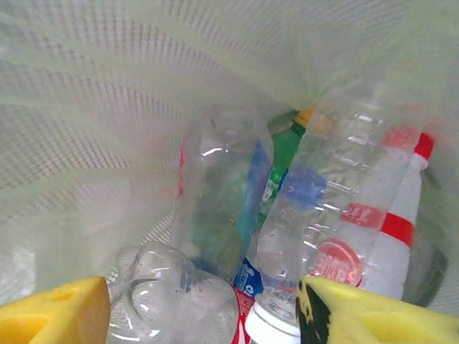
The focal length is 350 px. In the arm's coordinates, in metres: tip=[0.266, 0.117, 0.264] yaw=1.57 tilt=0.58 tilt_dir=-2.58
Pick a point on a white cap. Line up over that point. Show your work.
White cap: at (274, 334)
Where the gripper would land: (276, 219)
Error right in the picture ≈ 0.005 m
Error up in the picture ≈ -0.055 m
Picture right, in the arm's axes = (cos(yaw), sin(yaw)) = (cos(1.57), sin(1.57)) = (0.001, 1.000)
Picture up, in the arm's axes = (-sin(yaw), cos(yaw)) = (-1.000, 0.001)
Move = error right × picture right + error up × picture up = 0.005 × (0.001, 1.000) + (-0.055) × (-1.000, 0.001) = (0.055, 0.005) m
Goal = tip + move = (0.266, 0.117) + (0.055, 0.005) = (0.321, 0.122) m
Distance to move = √(0.055² + 0.005²) = 0.055 m
Lined up to begin with (within 0.02 m)? 0.055 ≥ 0.02, so no
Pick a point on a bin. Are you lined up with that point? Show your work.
Bin: at (68, 63)
Where the gripper would land: (276, 219)
Error right in the picture ≈ -0.050 m
Error up in the picture ≈ 0.070 m
Picture right, in the arm's axes = (cos(yaw), sin(yaw)) = (cos(1.57), sin(1.57)) = (0.001, 1.000)
Picture up, in the arm's axes = (-sin(yaw), cos(yaw)) = (-1.000, 0.001)
Move = error right × picture right + error up × picture up = -0.050 × (0.001, 1.000) + 0.070 × (-1.000, 0.001) = (-0.070, -0.050) m
Goal = tip + move = (0.266, 0.117) + (-0.070, -0.050) = (0.196, 0.067) m
Distance to move = √((-0.070)² + (-0.050)²) = 0.086 m
Lined up (within 0.02 m)? 0.086 ≥ 0.02, so no
